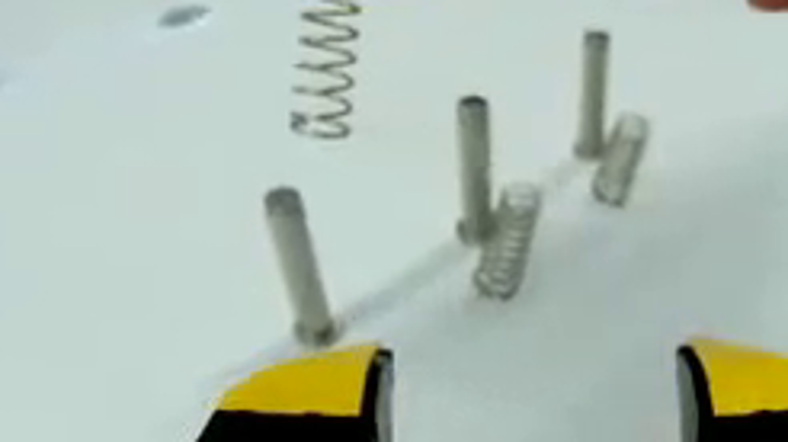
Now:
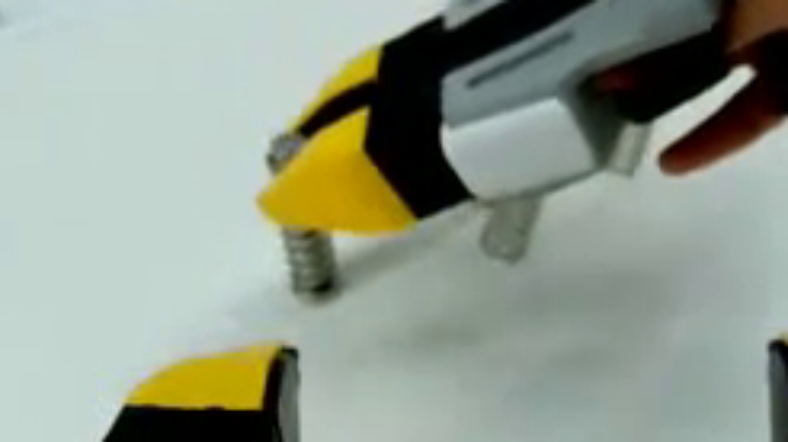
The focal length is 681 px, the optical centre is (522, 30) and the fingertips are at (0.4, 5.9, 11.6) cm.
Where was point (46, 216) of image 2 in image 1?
[53, 275]
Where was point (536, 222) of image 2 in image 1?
[528, 255]
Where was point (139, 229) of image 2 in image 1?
[145, 284]
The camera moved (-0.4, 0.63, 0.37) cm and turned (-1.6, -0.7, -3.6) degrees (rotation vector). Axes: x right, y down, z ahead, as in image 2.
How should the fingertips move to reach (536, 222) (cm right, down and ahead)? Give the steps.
Match in image 1: (528, 255)
Lens distortion: too large to triangulate
Depth by eye: about 24.3 cm
Right of the camera: about 0.5 cm
Down from the camera: about 7.1 cm
Offset = (right, down, depth) - fingertips = (0.5, 7.1, 24.3) - (0.4, 5.9, 11.6) = (0.1, 1.2, 12.7) cm
Between the fingers? no
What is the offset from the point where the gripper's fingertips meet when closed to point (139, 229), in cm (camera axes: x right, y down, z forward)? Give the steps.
Match in image 1: (145, 284)
Lens distortion: too large to triangulate
Depth by eye: about 21.7 cm
Right of the camera: about -14.3 cm
Down from the camera: about 7.4 cm
Offset = (right, down, depth) - fingertips = (-14.3, 7.4, 21.7) - (0.4, 5.9, 11.6) = (-14.7, 1.5, 10.1) cm
Between the fingers? no
